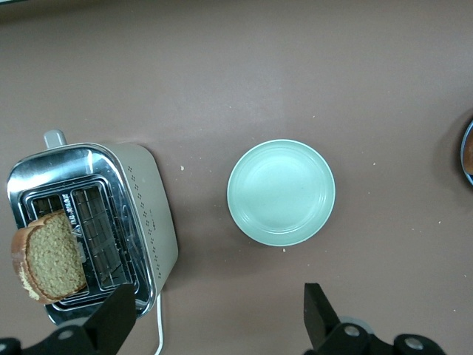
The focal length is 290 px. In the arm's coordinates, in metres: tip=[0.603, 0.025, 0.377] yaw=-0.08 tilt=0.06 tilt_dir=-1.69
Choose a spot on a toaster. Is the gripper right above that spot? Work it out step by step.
Toaster: at (107, 188)
Spot straight below the gripper: (233, 185)
Gap right in the picture ≈ -0.156 m
Gap up in the picture ≈ 0.027 m
Picture right, in the arm's axes = (cos(yaw), sin(yaw)) = (cos(-0.08), sin(-0.08)) = (0.997, -0.080)
Picture up, in the arm's axes = (-sin(yaw), cos(yaw)) = (0.080, 0.997)
Move = gap right · picture right + gap up · picture up = -0.156 · (0.997, -0.080) + 0.027 · (0.080, 0.997) = (-0.153, 0.039) m
New position = tip + move = (0.603, 0.025) + (-0.153, 0.039) = (0.450, 0.064) m
Distance to move = √((-0.153)² + 0.039²) = 0.158 m
Lined up (within 0.02 m)? 0.158 ≥ 0.02, so no
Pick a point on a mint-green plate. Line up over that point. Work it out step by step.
Mint-green plate: at (281, 184)
Spot straight below the gripper: (233, 185)
Gap right in the picture ≈ 0.091 m
Gap up in the picture ≈ -0.003 m
Picture right, in the arm's axes = (cos(yaw), sin(yaw)) = (cos(-0.08), sin(-0.08)) = (0.997, -0.080)
Picture up, in the arm's axes = (-sin(yaw), cos(yaw)) = (0.080, 0.997)
Move = gap right · picture right + gap up · picture up = 0.091 · (0.997, -0.080) + (-0.003) · (0.080, 0.997) = (0.090, -0.010) m
New position = tip + move = (0.603, 0.025) + (0.090, -0.010) = (0.693, 0.015) m
Distance to move = √(0.090² + (-0.010)²) = 0.091 m
Lined up already (within 0.02 m)? 0.091 ≥ 0.02, so no
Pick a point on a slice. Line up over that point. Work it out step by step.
Slice: at (45, 251)
Spot straight below the gripper: (233, 185)
Gap right in the picture ≈ -0.226 m
Gap up in the picture ≈ -0.045 m
Picture right, in the arm's axes = (cos(yaw), sin(yaw)) = (cos(-0.08), sin(-0.08)) = (0.997, -0.080)
Picture up, in the arm's axes = (-sin(yaw), cos(yaw)) = (0.080, 0.997)
Move = gap right · picture right + gap up · picture up = -0.226 · (0.997, -0.080) + (-0.045) · (0.080, 0.997) = (-0.229, -0.027) m
New position = tip + move = (0.603, 0.025) + (-0.229, -0.027) = (0.374, -0.002) m
Distance to move = √((-0.229)² + (-0.027)²) = 0.231 m
Lined up already (within 0.02 m)? 0.231 ≥ 0.02, so no
